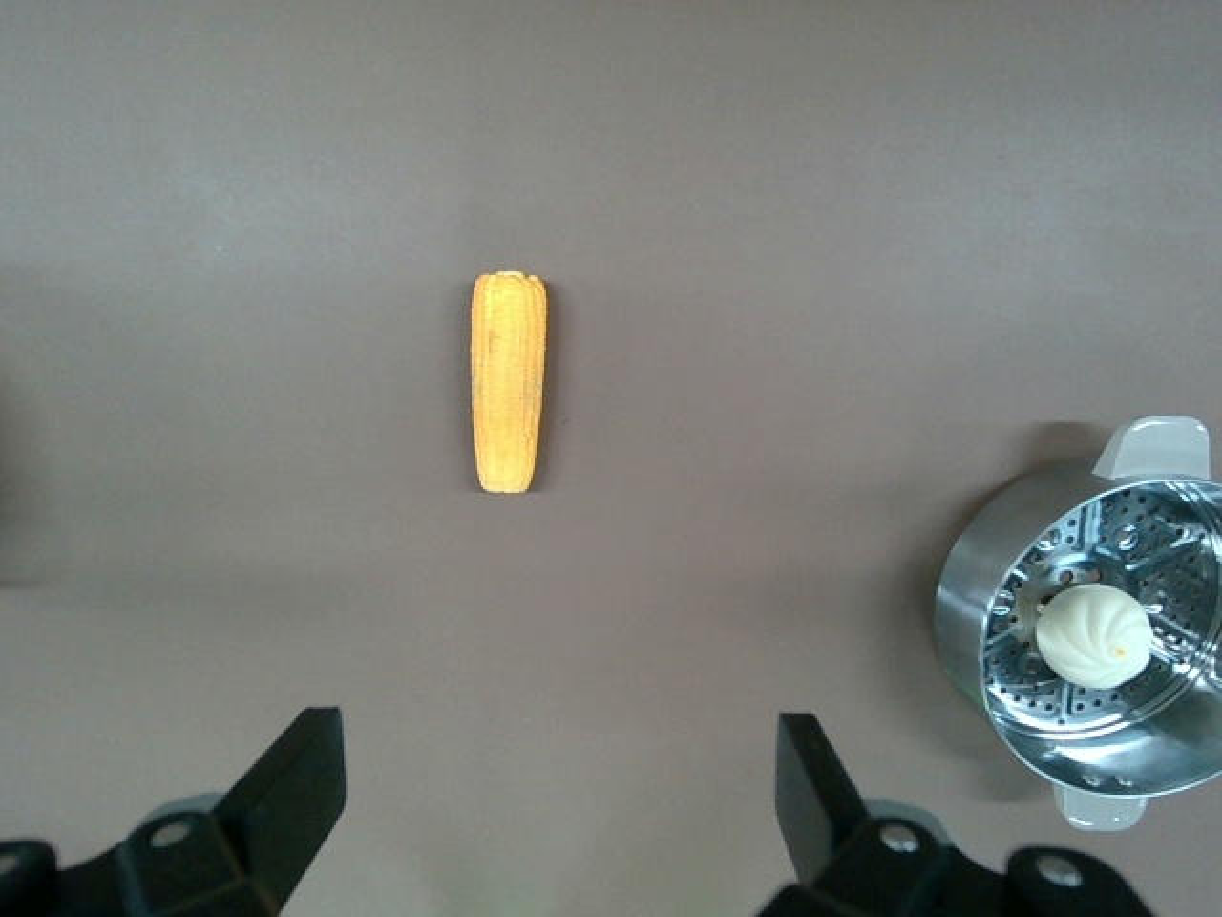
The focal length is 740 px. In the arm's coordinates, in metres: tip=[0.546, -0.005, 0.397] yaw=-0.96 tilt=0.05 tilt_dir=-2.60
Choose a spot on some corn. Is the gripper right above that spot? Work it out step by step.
Corn: pixel (510, 300)
Spot straight below the gripper: (597, 452)
Gap right in the picture ≈ -0.055 m
Gap up in the picture ≈ 0.111 m
Picture right, in the arm's axes = (cos(yaw), sin(yaw)) = (cos(-0.96), sin(-0.96)) = (0.574, -0.819)
Picture up, in the arm's axes = (-sin(yaw), cos(yaw)) = (0.819, 0.574)
Move = gap right × picture right + gap up × picture up = -0.055 × (0.574, -0.819) + 0.111 × (0.819, 0.574) = (0.059, 0.109) m
Goal = tip + move = (0.546, -0.005) + (0.059, 0.109) = (0.605, 0.104) m
Distance to move = √(0.059² + 0.109²) = 0.124 m
Lined up (within 0.02 m)? 0.124 ≥ 0.02, so no
